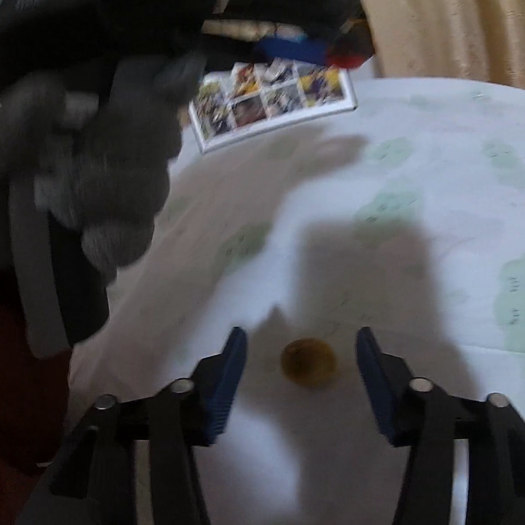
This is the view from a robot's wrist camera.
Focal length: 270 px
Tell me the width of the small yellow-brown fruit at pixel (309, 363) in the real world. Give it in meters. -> Somewhere near 0.029 m.
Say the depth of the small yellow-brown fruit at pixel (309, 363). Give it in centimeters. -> Estimated at 12.3 cm.
